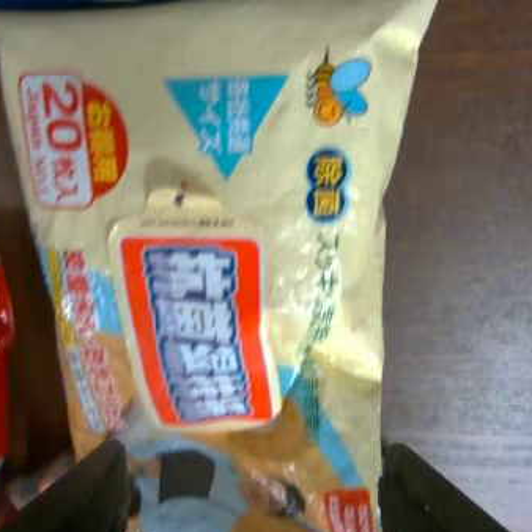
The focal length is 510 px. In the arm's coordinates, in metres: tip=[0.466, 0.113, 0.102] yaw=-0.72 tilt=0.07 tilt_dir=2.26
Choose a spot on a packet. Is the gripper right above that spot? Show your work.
Packet: at (224, 269)
Where the gripper would land: (266, 315)
Offset right in the image: about -0.013 m
Offset up in the image: about 0.014 m
Image right, in the arm's axes = (cos(yaw), sin(yaw)) = (cos(-0.72), sin(-0.72)) = (0.752, -0.659)
Image up, in the arm's axes = (-sin(yaw), cos(yaw)) = (0.659, 0.752)
Move = offset right * image right + offset up * image up = -0.013 * (0.752, -0.659) + 0.014 * (0.659, 0.752) = (-0.001, 0.019) m
Goal = tip + move = (0.466, 0.113) + (-0.001, 0.019) = (0.465, 0.132) m
Length of the move = sqrt((-0.001)^2 + 0.019^2) = 0.019 m
Lined up (within 0.02 m)? 0.019 < 0.02, so yes
